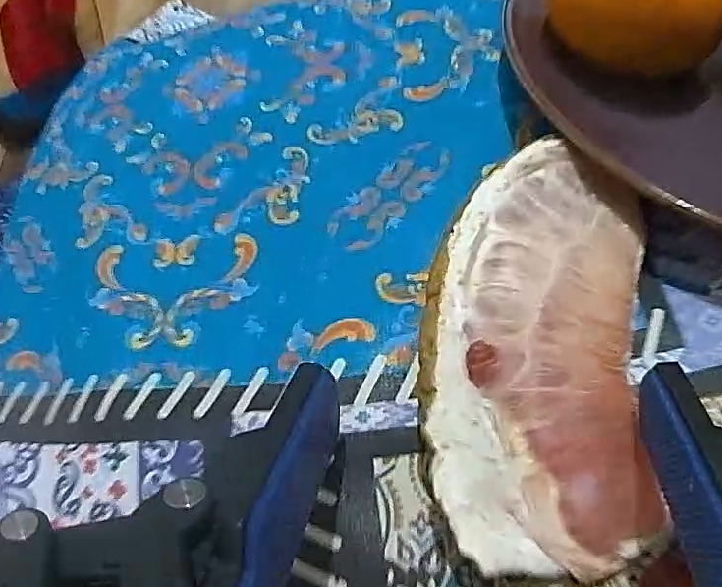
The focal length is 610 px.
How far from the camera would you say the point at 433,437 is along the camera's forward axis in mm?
116

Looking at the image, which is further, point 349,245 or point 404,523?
point 349,245

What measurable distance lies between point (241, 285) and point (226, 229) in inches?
0.86

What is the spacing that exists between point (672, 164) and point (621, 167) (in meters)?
0.029

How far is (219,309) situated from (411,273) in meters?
0.054

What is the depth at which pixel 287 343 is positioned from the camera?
0.508 ft

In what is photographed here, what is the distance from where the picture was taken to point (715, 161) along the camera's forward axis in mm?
153

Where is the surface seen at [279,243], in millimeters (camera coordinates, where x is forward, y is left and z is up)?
(173, 24, 14)

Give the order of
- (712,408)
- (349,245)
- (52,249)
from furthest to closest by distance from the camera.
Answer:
(52,249), (349,245), (712,408)

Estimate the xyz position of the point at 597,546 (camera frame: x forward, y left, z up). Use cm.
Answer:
(10.7, -4.4, -5.2)

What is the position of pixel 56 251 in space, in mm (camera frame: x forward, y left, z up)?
(188, 105, 11)

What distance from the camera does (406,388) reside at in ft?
0.467

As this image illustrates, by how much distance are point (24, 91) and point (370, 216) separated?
18.62 inches

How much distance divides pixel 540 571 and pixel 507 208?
0.083m

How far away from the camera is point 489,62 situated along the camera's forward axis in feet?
0.655

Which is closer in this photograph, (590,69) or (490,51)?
(590,69)

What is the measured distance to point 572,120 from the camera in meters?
0.154

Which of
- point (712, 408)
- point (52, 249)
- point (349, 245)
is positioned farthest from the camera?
point (52, 249)

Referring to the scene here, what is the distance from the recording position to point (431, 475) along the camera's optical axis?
0.374 feet

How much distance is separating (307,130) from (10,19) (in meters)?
0.453

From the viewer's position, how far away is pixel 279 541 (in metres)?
0.086

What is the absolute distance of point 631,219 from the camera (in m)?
0.145

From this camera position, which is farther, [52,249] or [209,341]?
[52,249]
